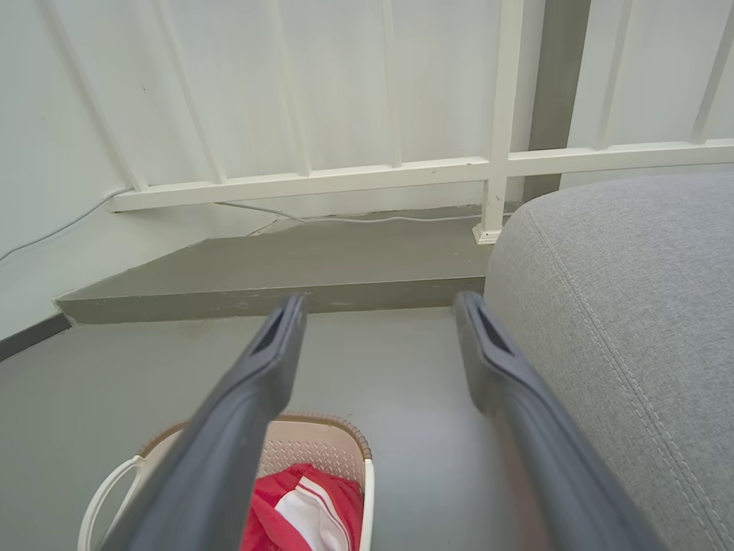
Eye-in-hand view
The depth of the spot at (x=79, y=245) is 0.84 metres.
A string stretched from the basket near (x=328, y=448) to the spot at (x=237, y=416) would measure 0.43 metres.
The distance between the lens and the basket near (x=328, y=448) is 0.46 metres.
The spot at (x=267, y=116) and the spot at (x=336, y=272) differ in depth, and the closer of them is the spot at (x=336, y=272).
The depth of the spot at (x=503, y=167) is 0.76 metres.
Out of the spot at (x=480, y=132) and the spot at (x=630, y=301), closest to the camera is the spot at (x=630, y=301).
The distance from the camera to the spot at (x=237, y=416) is 0.07 metres.
